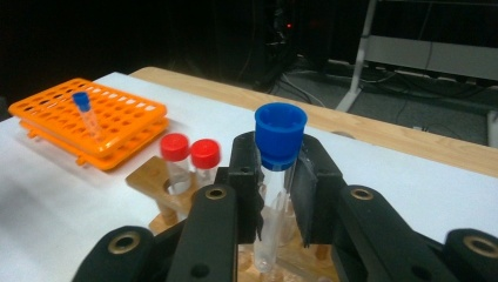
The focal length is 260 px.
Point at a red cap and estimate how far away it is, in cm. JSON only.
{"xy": [204, 156], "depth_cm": 16.7}
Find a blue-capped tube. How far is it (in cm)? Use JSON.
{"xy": [281, 118], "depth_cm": 7.1}
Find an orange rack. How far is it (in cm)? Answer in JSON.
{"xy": [132, 120], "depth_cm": 36.4}
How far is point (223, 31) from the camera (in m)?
1.53
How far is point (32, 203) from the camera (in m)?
0.31
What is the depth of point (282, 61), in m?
1.96
